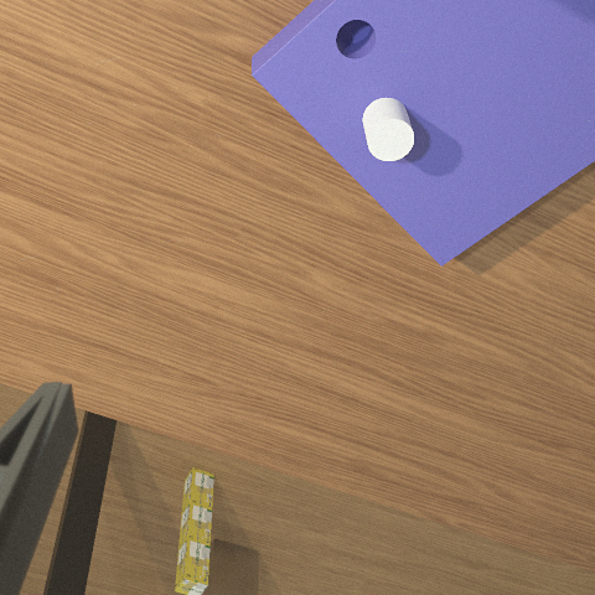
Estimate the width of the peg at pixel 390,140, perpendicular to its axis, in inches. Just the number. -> 1.2
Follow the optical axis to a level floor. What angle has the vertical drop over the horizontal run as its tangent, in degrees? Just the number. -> 52
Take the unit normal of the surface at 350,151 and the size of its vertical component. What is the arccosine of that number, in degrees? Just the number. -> 0
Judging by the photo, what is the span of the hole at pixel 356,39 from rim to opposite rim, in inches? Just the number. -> 1.0
